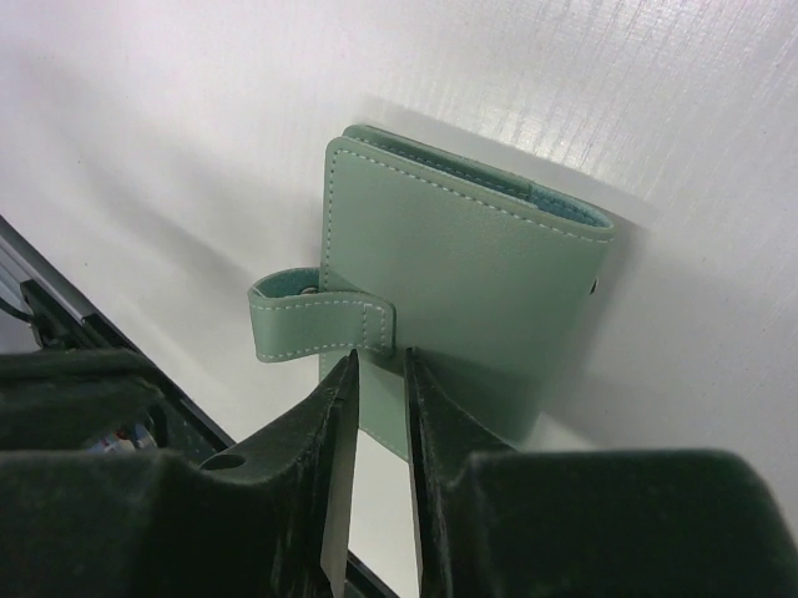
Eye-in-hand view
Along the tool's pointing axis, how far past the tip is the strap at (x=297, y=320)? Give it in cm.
0.8 centimeters.
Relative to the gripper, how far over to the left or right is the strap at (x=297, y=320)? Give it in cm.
2.5 centimeters left.
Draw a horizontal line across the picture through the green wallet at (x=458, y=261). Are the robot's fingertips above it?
No.
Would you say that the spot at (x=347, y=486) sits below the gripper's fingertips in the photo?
Yes.
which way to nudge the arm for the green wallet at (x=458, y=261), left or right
Right.
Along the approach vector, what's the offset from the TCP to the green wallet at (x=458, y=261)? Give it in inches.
0.2 inches.
